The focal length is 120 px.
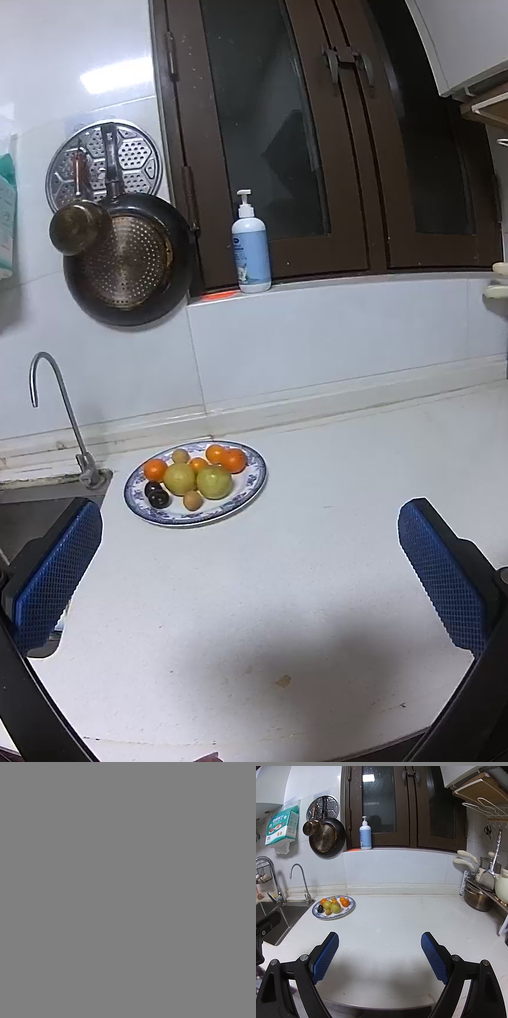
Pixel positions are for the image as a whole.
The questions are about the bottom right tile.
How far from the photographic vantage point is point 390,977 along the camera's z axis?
0.24 m

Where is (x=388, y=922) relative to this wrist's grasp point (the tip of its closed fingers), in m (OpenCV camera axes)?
(0.028, 0.074, 0.320)

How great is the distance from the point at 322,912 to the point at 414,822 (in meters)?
0.68

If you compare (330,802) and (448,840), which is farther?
(448,840)

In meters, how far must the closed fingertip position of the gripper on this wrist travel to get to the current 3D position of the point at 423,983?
0.23

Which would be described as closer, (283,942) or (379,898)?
(283,942)

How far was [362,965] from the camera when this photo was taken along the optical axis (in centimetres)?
27.8

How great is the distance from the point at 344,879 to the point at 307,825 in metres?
0.37

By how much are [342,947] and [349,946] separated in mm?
22

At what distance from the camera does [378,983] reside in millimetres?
227

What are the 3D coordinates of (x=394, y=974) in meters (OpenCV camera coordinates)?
(0.033, 0.209, 0.252)

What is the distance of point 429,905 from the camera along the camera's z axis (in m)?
0.55

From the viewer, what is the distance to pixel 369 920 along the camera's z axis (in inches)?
18.18

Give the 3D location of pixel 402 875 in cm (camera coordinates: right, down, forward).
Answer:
(11.3, -9.3, 63.8)

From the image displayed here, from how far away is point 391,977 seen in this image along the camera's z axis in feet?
0.80

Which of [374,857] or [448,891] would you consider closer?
[374,857]

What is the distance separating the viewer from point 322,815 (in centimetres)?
48.1

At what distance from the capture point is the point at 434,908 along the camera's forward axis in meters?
0.53

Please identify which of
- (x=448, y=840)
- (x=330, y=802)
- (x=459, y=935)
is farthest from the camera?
(x=448, y=840)

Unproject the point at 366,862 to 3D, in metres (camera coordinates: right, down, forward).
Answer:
(-0.079, -0.156, 0.616)

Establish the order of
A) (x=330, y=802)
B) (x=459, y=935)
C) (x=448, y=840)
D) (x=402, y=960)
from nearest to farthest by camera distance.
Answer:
(x=402, y=960)
(x=459, y=935)
(x=330, y=802)
(x=448, y=840)

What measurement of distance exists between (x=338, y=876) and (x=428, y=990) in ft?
2.19

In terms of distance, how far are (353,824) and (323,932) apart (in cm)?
57.3

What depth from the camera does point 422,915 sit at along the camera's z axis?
0.48 meters

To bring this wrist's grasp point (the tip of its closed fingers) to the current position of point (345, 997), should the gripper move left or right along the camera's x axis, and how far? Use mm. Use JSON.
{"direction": "left", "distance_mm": 83}

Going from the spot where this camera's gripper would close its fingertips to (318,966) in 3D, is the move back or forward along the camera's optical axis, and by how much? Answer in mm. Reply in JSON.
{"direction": "back", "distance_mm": 64}

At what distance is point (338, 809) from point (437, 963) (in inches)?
27.50
